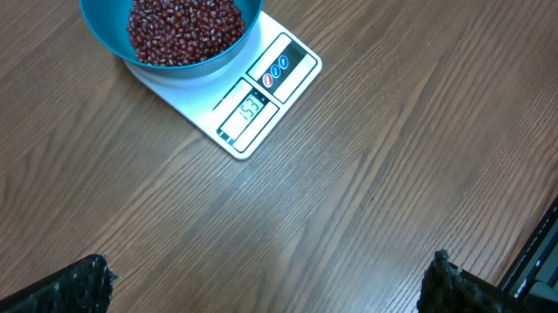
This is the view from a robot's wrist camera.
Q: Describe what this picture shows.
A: It shows a wooden surface with a blue bowl of small dark red beans on a white digital scale near the top, black gripper fingers at the lower corners, and part of a dark green and black object at the right edge.
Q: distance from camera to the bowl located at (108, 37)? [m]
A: 0.302
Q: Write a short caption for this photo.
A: A blue bowl of dark red beans is weighed on a white digital scale on a wooden table.
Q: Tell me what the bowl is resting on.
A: The bowl is resting on a white digital scale.
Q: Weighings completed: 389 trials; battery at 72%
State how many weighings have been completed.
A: 389 trials have been completed.
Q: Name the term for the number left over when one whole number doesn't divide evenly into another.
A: The remainder
